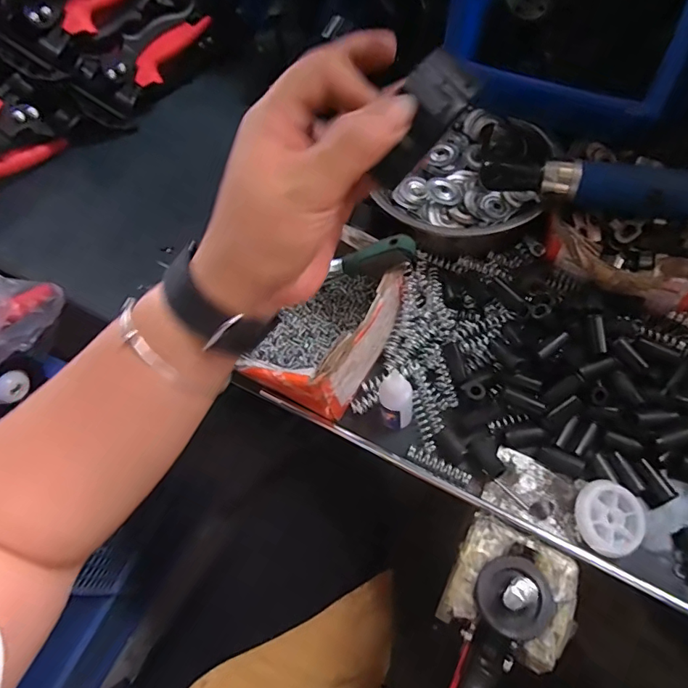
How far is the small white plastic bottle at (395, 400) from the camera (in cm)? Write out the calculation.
Edge pixels: (395, 369), (395, 431)
Real size across the line of sight ≈ 4.8 cm
Size in pixels = 431 − 369 = 62 px
Focal length ≈ 470 px
Distance = focal length × real size / size in pixels = 470 × 4.8 / 62 = 36.4 cm
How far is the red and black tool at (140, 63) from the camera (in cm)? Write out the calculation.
Edge pixels: (71, 96), (212, 20)
Real size across the line of sight ≈ 21.1 cm
Size in pixels = √((212 − 71)² + (96 − 20)²) = 160 px
Distance = focal length × real size / size in pixels = 470 × 21.1 / 160 = 62.0 cm
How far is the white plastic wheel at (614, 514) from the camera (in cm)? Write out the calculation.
Edge pixels: (609, 480), (609, 559)
Real size across the line of sight ≈ 5.6 cm
Size in pixels = 559 − 480 = 79 px
Distance = focal length × real size / size in pixels = 470 × 5.6 / 79 = 33.3 cm
